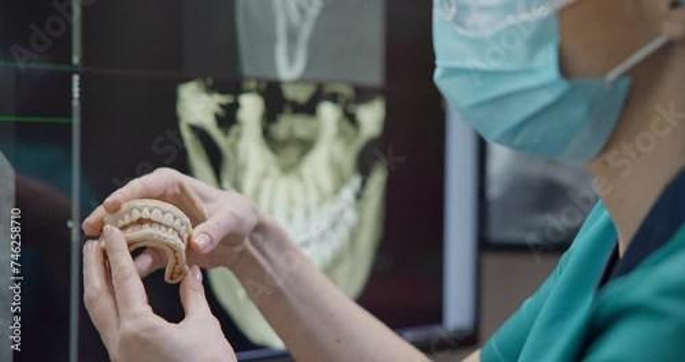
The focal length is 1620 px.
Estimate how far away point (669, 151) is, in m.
1.148
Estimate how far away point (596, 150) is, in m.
1.180
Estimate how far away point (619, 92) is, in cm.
115.6
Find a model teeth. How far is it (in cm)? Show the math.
Position in the image: (155, 232)
Edges: (123, 204), (187, 266)
Apparent span = √((187 - 123)² + (266 - 204)²) = 89 px
Physical span ≈ 6.6 cm
Depth = focal length × physical span / apparent span = 1620 × 6.6 / 89 = 120.1 cm
